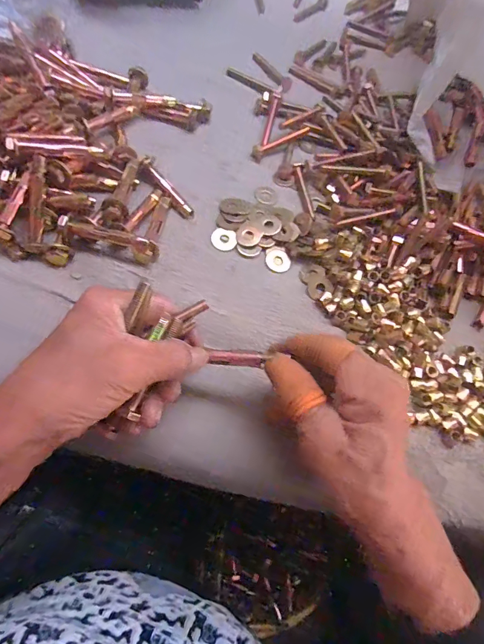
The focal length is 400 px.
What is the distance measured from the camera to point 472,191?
0.387 m

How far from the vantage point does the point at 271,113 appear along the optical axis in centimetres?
40.0

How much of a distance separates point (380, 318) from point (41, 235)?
10.25 inches

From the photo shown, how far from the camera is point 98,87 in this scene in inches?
14.73

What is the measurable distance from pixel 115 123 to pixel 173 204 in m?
0.099

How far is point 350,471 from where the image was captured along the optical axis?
0.686 ft

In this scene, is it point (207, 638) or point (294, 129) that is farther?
point (294, 129)

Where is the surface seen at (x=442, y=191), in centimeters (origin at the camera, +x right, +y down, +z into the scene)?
(19.1, -12.4, 38.3)

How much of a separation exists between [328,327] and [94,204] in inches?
8.10

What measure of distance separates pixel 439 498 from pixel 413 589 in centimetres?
7.7

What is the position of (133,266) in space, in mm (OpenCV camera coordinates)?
(-83, -42, 306)

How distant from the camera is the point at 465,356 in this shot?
319mm

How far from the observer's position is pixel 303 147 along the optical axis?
1.308 feet

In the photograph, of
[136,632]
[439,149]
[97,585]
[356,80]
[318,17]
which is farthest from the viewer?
[318,17]

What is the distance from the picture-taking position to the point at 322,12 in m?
0.504

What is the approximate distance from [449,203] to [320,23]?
0.303m

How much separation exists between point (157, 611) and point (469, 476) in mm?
237

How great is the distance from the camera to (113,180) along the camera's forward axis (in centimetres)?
33.3

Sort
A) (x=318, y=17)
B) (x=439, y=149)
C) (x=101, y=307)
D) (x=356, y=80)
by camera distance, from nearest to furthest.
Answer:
(x=101, y=307) → (x=439, y=149) → (x=356, y=80) → (x=318, y=17)

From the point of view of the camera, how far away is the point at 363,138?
387 mm

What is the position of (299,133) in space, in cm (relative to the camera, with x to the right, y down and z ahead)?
(5.6, -18.6, 39.5)

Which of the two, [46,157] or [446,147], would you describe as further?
[446,147]

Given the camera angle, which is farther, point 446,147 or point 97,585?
point 446,147
